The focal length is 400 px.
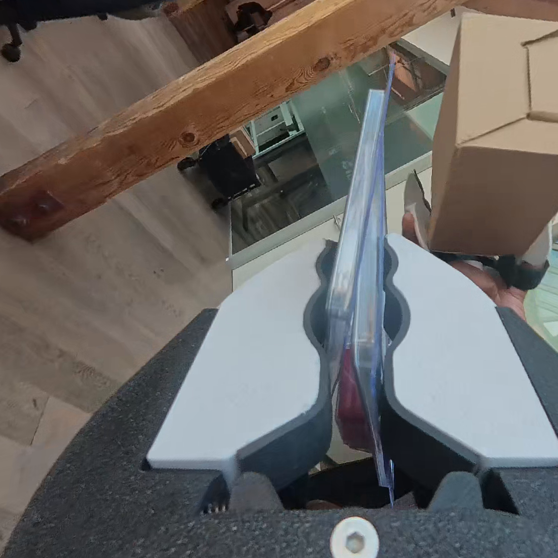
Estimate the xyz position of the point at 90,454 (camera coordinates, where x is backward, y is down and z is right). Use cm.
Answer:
(-7.2, 2.8, -2.8)

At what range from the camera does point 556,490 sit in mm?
52

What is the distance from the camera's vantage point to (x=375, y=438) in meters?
0.105

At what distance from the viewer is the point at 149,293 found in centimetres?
209.8

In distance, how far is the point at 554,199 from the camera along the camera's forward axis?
9.22 inches

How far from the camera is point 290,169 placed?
4445 mm

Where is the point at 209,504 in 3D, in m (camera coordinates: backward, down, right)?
(-0.064, 0.033, -0.009)

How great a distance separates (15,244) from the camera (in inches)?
61.41

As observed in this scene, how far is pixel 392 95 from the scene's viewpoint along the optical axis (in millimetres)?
3829

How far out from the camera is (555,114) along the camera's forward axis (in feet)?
0.684

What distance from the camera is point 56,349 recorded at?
1.491 m

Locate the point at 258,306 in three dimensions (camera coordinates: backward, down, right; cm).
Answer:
(-9.8, 0.6, -0.3)
